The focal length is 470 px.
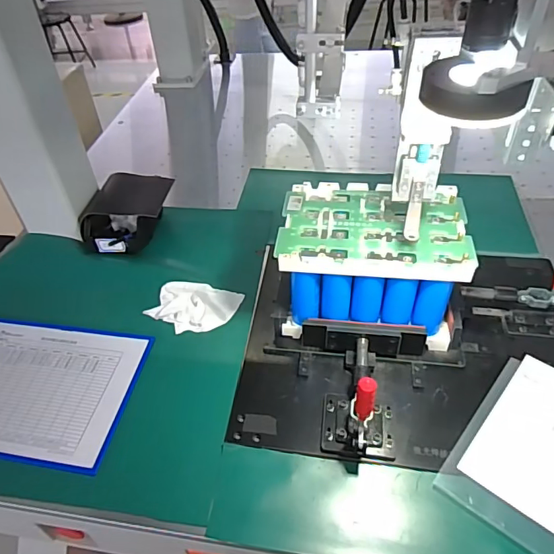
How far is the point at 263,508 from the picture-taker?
1.805 ft

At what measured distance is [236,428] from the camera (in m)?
0.61

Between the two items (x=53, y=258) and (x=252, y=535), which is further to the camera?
(x=53, y=258)

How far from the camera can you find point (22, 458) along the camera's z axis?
1.891ft

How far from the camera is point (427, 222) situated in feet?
2.14

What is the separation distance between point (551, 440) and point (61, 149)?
0.84 metres

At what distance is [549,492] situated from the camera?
1.772 ft

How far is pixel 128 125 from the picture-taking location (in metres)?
1.31

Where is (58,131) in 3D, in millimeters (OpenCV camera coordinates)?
(-369, -245, 770)

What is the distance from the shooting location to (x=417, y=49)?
490 millimetres

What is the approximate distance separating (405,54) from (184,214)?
570 mm

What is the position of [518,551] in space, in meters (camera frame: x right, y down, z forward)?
(0.251, 0.287, 0.503)

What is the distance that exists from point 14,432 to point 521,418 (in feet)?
2.17

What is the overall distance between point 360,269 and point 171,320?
0.33 m

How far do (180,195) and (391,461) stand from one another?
1282 millimetres

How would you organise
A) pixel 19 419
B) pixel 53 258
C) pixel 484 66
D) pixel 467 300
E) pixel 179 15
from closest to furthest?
pixel 484 66 < pixel 19 419 < pixel 467 300 < pixel 53 258 < pixel 179 15

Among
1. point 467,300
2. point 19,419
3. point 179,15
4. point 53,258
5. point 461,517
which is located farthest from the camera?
point 179,15

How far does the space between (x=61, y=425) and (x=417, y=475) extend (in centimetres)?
46.3

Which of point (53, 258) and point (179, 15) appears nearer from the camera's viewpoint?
point (53, 258)

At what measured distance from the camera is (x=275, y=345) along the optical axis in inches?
27.69

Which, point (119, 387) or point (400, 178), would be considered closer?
point (400, 178)

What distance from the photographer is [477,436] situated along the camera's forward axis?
593mm

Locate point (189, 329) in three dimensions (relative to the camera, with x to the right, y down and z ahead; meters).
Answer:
(-0.141, 0.084, 0.732)
